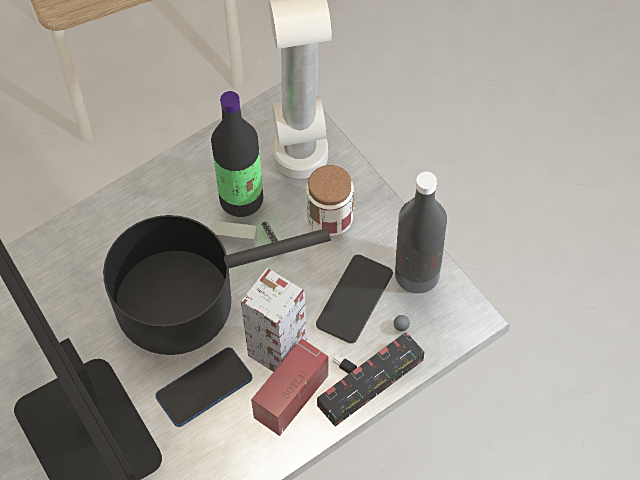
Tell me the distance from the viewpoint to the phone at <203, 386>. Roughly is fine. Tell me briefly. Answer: Maybe 8 ft.
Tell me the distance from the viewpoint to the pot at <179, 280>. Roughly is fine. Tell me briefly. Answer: Maybe 8 ft.
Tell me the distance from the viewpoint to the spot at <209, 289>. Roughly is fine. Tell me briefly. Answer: Maybe 8 ft.
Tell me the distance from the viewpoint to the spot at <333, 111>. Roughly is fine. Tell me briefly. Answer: Maybe 11 ft.
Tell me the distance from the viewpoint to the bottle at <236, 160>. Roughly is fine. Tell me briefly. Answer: Maybe 8 ft.
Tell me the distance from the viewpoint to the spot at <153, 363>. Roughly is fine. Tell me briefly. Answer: Maybe 8 ft.
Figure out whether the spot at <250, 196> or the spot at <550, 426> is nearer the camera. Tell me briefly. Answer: The spot at <250, 196>, it seems.
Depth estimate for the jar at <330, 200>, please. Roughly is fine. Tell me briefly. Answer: 8 ft.
